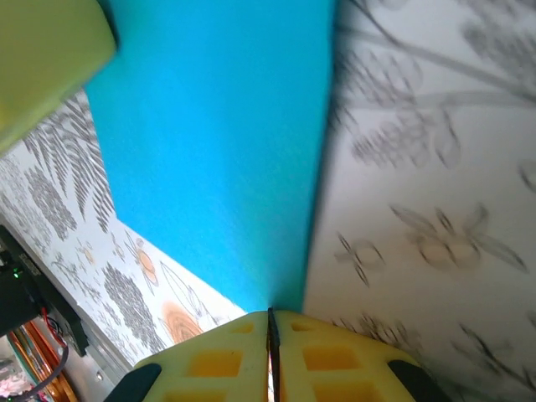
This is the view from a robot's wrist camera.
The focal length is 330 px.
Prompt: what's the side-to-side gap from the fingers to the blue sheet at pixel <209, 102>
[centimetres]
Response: Left 1.5 cm

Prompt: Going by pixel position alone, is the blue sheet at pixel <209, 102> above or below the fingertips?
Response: Above

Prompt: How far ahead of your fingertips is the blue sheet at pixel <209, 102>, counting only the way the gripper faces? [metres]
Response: ~0.008 m

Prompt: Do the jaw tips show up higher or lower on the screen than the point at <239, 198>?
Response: Lower

